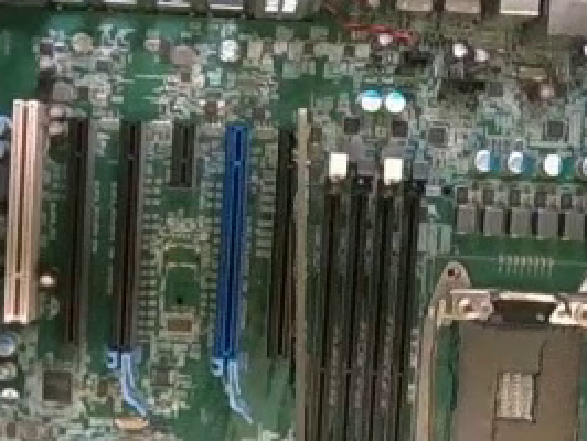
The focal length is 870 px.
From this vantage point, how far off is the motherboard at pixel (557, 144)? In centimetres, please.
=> 34.8 centimetres.
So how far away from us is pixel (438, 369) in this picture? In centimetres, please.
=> 34.7 centimetres.
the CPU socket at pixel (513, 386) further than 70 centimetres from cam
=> Nope.
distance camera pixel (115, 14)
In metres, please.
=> 0.337 metres.
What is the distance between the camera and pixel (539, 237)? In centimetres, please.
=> 34.8 centimetres.
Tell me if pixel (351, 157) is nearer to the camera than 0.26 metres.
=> Nope.
